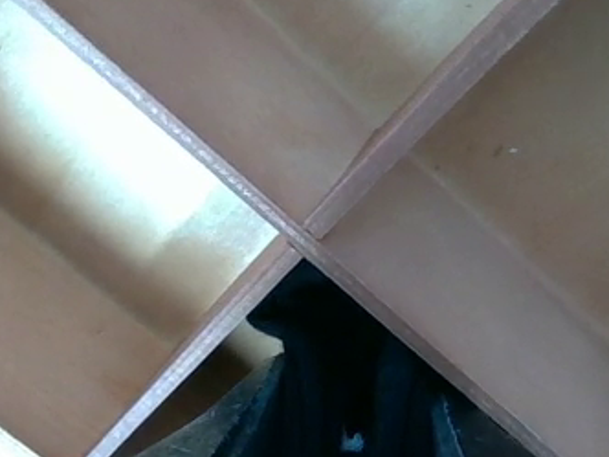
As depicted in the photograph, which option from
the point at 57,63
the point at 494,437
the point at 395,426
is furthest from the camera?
the point at 57,63

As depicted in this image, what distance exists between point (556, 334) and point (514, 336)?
0.015 m

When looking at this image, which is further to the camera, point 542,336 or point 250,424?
point 542,336

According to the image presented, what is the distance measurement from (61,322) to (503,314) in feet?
0.344

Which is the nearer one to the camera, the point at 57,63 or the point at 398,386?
the point at 398,386

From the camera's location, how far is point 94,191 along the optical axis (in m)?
0.174

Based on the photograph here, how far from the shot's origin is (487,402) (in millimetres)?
111

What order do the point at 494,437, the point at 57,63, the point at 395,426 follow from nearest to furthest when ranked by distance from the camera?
the point at 494,437, the point at 395,426, the point at 57,63

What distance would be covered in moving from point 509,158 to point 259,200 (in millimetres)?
56

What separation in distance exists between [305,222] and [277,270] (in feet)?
0.036

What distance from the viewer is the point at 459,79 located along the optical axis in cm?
9.1

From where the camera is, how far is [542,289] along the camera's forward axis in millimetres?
144

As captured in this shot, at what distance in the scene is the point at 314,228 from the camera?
107 millimetres

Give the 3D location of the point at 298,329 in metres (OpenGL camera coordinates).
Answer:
(-0.001, -0.020, -0.140)

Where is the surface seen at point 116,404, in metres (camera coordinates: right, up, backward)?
(-0.043, -0.041, -0.169)

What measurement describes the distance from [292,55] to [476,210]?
47 millimetres

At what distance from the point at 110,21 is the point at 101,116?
56 mm

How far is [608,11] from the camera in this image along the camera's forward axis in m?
0.121

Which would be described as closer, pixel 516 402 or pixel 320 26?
pixel 516 402

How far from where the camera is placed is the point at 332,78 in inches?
5.58

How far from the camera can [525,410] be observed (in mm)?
114

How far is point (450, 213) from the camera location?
0.459 feet

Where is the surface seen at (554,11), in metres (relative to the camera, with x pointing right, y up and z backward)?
(0.043, 0.038, -0.124)
